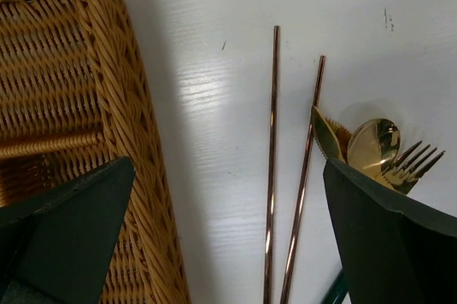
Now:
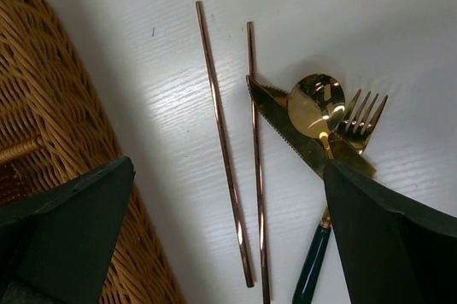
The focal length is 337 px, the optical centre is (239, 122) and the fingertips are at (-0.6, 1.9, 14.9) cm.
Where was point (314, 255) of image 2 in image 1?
[334, 297]
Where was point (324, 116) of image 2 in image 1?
[382, 160]
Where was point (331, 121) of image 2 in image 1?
[384, 165]
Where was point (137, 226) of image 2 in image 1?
[168, 235]
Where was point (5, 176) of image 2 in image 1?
[34, 162]
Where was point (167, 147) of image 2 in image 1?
[212, 161]
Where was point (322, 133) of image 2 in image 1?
[375, 175]
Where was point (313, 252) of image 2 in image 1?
[333, 294]
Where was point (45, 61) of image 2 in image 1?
[119, 55]
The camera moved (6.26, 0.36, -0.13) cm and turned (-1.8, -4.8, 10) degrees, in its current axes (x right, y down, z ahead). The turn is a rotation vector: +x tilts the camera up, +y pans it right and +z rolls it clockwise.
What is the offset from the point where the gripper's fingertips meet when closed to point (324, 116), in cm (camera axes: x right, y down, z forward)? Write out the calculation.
In image 1: (382, 160)
Lens distortion: small
Without the rotation = (382, 160) rotated by (1.8, 4.8, -10) degrees = (420, 122)
Disparity in x = 420 − 324 = 96 px
Pixels from centre = 420 − 239 = 181 px
Depth = (focal length × move right − pixels from centre × move ahead) / disparity = (337 × 6.26 − 181 × (-0.13)) / 96 = (2109.62 − (-23.53)) / 96 = 2133.15 / 96 = 22.2 cm
Right of the camera = (x − centre x) × depth / focal length = (324 − 239) × 22.2 / 337 = 5.6 cm
Down from the camera = (y − centre y) × depth / focal length = (116 − 122) × 22.2 / 337 = -0.4 cm
Offset = (right, down, depth) − fingertips = (5.6, -0.4, 22.2) − (-0.6, 1.9, 14.9) = (6.2, -2.3, 7.3) cm
Between the fingers? no
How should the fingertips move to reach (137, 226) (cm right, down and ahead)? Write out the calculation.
In image 1: (168, 235)
Lens distortion: small
Without the rotation = (168, 235) rotated by (1.8, 4.8, -10) degrees = (217, 230)
Disparity in x = 217 − 137 = 80 px
Pixels from centre = 217 − 239 = -22 px
Depth = (focal length × move right − pixels from centre × move ahead) / disparity = (337 × 6.26 − (-22) × (-0.13)) / 80 = (2109.62 − 2.86) / 80 = 2106.76 / 80 = 26.3 cm
Right of the camera ≈ -8.1 cm
Down from the camera ≈ 8.3 cm
Offset = (right, down, depth) − fingertips = (-8.1, 8.3, 26.3) − (-0.6, 1.9, 14.9) = (-7.5, 6.4, 11.4) cm
Between the fingers? no
